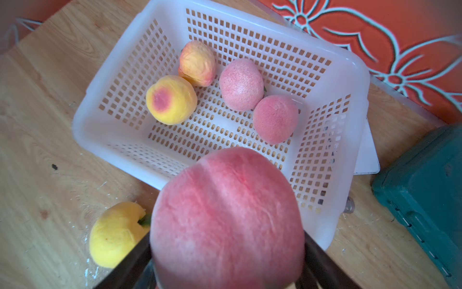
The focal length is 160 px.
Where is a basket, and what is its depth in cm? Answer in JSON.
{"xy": [82, 130], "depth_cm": 21.1}
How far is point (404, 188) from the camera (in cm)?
23.7
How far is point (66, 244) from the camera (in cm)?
27.5
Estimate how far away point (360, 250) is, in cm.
26.7
